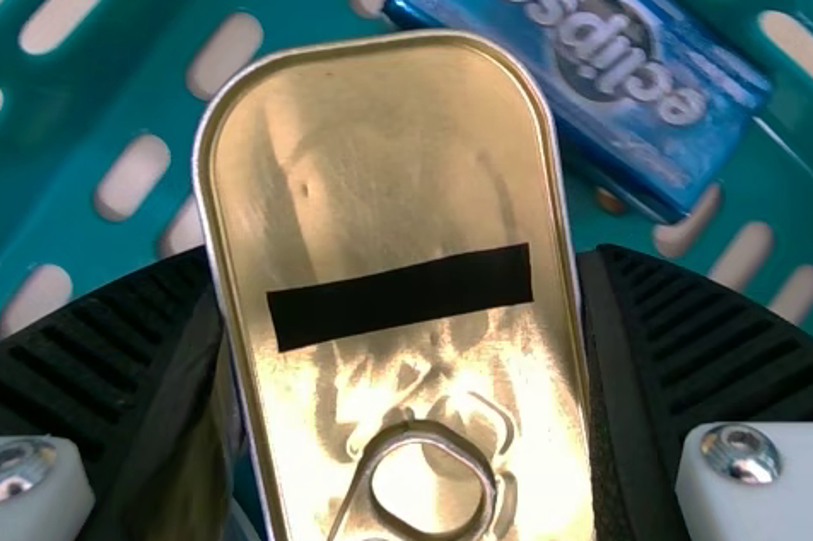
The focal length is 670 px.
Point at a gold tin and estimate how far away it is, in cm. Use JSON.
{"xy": [422, 446], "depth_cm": 10.6}
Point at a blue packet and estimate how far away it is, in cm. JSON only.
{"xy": [655, 104], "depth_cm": 13.8}
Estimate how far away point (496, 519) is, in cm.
10.8
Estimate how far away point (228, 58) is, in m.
0.151
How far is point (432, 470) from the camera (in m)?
0.107
